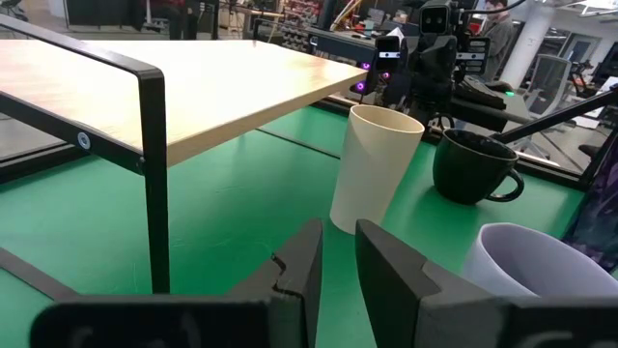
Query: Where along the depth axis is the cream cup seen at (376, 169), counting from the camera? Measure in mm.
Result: 309 millimetres
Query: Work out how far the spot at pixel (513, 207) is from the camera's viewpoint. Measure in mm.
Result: 484 millimetres
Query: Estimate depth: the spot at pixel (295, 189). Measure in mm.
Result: 399 millimetres
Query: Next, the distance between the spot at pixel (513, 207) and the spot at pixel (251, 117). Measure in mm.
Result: 464 millimetres
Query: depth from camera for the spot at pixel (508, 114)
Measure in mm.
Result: 874 millimetres
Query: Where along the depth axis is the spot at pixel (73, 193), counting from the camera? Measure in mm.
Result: 317 millimetres
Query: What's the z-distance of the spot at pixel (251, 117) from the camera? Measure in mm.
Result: 194 millimetres
